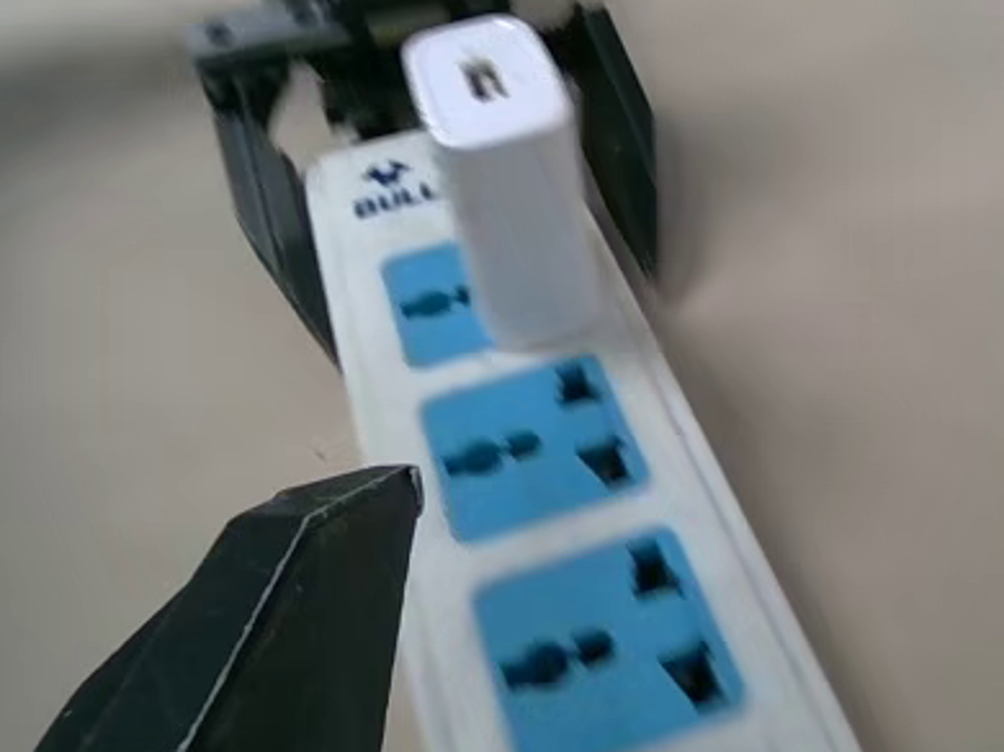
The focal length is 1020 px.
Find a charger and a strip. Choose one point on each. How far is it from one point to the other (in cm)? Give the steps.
Charger: pixel (498, 176), depth ≈ 16.8 cm
Strip: pixel (583, 665), depth ≈ 15.7 cm
Gap in the image plane ≈ 8.0 cm
Depth gap = 16.8 − 15.7 = 1.1 cm
Straight-line distance = √(gap in the image plane² + depth gap²) = √(8.0² + 1.1²) = 8.1 cm
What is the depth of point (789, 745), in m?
0.15
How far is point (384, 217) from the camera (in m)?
0.23
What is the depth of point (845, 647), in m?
0.19
